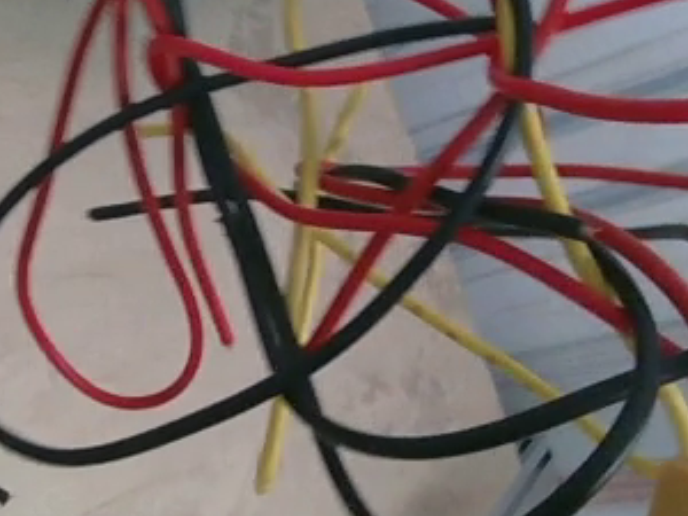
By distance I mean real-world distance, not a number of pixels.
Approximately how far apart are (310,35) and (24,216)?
326 millimetres

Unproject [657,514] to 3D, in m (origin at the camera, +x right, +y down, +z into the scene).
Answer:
(0.032, 0.026, 0.101)

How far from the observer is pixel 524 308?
0.789m

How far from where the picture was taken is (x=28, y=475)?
32.2cm

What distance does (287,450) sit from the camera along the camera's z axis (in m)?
0.470

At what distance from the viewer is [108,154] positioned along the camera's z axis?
0.405 meters

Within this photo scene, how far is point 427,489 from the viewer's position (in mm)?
595

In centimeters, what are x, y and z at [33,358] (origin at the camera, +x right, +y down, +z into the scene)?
(-12.0, 3.9, 33.6)

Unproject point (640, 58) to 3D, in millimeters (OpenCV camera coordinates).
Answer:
(226, -155, 717)

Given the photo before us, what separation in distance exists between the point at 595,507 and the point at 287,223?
1.396ft

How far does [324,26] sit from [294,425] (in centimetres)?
30.6

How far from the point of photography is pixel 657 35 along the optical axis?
0.709 meters

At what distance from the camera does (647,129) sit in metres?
0.725

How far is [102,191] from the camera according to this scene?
394 mm

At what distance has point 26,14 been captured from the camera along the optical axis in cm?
37.8

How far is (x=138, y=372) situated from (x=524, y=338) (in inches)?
18.53
